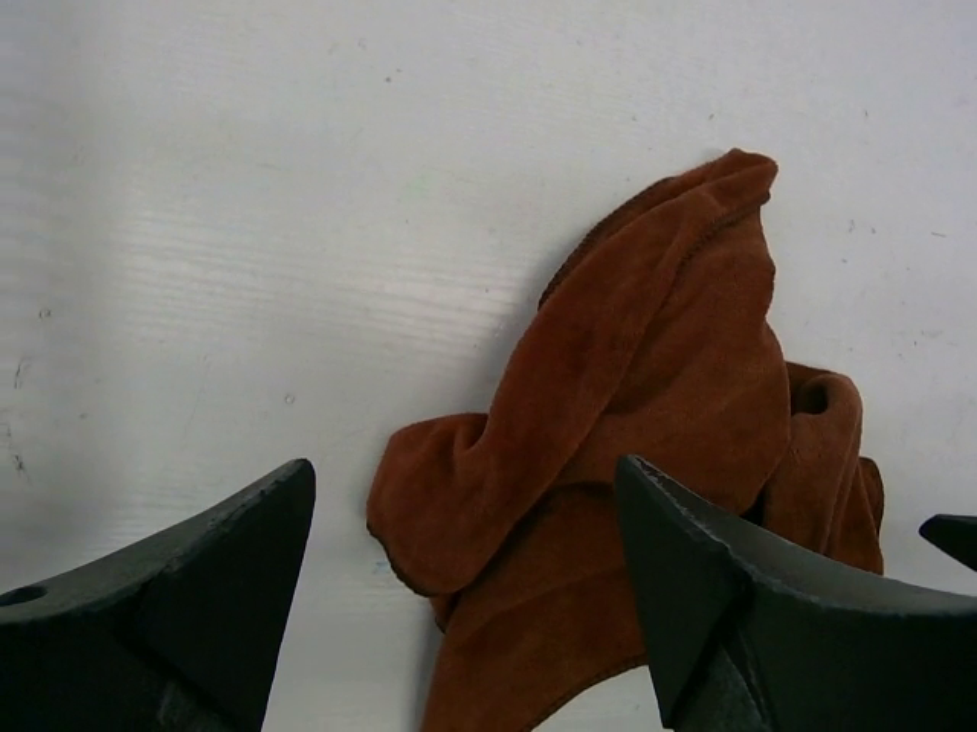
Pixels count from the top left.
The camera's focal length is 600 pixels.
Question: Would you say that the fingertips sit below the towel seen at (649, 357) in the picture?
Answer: yep

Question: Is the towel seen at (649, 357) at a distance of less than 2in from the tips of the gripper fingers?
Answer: nope

